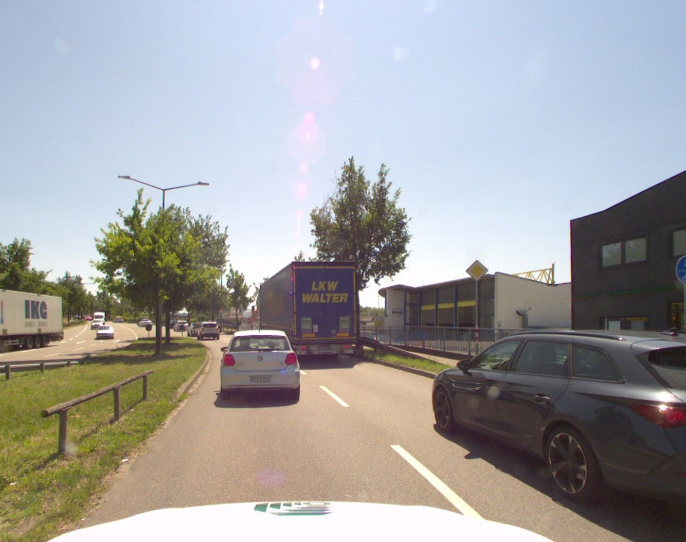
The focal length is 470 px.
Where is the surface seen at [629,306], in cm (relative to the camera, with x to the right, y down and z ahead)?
(1252, 168, 2267)

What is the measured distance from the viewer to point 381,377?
1356 cm

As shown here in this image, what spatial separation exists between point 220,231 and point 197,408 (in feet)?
85.2

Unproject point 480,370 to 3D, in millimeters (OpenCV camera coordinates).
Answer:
(1632, 1212, 5887)

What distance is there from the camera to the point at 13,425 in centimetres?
634

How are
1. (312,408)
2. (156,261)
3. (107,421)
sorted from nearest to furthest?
(107,421)
(312,408)
(156,261)

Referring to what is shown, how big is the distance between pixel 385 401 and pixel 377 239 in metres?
15.2

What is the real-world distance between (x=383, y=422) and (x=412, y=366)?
8.20 metres

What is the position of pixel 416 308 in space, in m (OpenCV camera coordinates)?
(7.27, 3.94, 49.84)

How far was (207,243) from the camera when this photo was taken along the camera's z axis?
32732 millimetres

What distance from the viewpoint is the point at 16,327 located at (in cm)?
2870

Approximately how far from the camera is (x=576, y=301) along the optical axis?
25364mm

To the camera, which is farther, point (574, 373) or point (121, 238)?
point (121, 238)

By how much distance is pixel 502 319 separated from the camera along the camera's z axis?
124ft

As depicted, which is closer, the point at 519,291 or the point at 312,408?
the point at 312,408

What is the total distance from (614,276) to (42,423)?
2414 cm

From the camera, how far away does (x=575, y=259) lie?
25670 millimetres

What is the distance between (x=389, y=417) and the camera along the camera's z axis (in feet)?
25.3

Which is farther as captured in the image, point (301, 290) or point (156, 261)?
point (156, 261)

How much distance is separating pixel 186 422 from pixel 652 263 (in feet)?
70.8

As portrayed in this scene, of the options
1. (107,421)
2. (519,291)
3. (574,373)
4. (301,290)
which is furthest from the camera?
(519,291)

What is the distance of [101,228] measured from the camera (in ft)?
66.4

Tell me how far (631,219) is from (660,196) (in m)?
1.52
